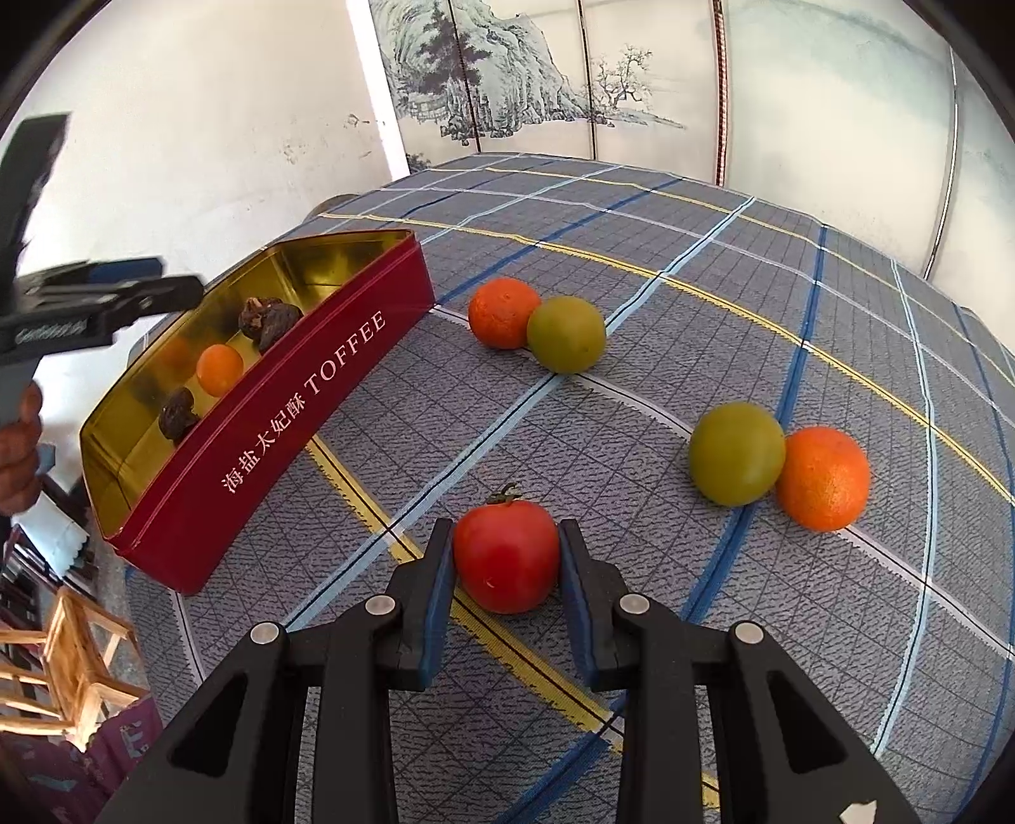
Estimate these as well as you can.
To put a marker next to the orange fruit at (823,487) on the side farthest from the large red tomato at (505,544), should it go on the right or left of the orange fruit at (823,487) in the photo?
right
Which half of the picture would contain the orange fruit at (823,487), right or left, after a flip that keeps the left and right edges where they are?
right
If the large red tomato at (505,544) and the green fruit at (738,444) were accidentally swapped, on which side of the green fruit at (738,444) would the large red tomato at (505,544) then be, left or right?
right
